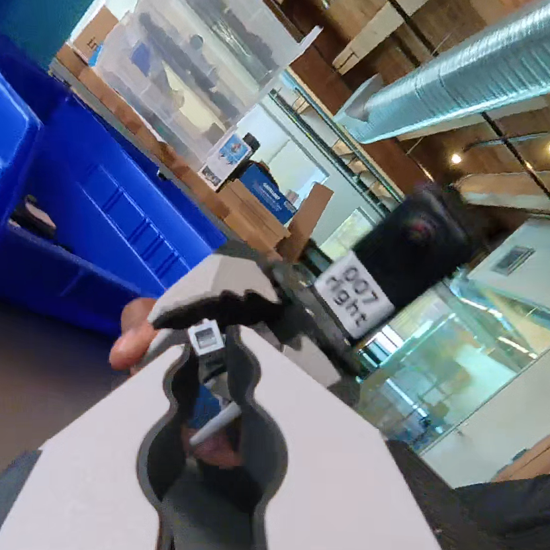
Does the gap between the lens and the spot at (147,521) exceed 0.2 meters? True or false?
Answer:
False.
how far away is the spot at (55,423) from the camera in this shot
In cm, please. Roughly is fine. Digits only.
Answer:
26
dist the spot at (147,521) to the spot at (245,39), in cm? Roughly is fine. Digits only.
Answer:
180
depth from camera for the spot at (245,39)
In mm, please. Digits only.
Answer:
1744
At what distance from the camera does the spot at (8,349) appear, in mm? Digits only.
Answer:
282
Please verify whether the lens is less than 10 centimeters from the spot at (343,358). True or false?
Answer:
False.
